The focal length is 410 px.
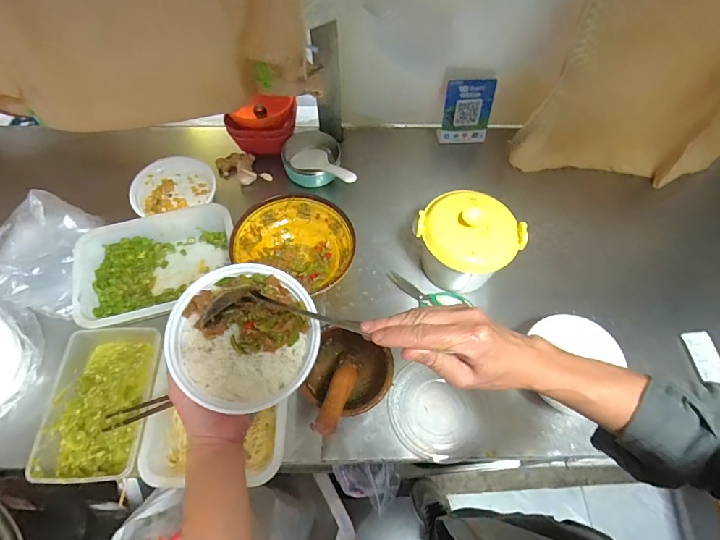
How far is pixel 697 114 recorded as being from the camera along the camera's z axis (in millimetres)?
819

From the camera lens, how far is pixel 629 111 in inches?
35.29

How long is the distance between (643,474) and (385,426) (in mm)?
389

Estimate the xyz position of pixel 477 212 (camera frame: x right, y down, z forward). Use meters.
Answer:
(0.202, -0.099, 0.706)

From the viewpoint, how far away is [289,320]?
0.477 meters

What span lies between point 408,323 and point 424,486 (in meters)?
1.145

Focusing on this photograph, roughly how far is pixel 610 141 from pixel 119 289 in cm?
110.4

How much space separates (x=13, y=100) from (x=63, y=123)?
0.108 meters

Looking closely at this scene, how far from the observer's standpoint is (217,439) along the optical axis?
17.76 inches

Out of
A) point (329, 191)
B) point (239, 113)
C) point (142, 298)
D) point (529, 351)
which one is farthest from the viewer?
point (329, 191)

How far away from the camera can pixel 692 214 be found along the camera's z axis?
1.030 metres

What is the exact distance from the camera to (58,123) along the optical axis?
906 mm

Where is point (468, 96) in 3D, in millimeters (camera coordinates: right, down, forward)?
(248, -395, 936)

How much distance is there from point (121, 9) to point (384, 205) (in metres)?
0.661

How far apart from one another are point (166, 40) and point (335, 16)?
0.417 metres

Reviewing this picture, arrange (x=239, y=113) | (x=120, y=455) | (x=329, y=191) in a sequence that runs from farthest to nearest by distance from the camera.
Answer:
(x=329, y=191), (x=239, y=113), (x=120, y=455)

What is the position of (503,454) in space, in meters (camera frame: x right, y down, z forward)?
(0.242, 0.311, 0.690)

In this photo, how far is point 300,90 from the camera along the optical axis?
2.697 ft

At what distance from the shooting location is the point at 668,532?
126.8cm

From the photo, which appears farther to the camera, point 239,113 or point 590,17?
point 239,113

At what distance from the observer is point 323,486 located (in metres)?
1.078

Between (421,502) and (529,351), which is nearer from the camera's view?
(529,351)
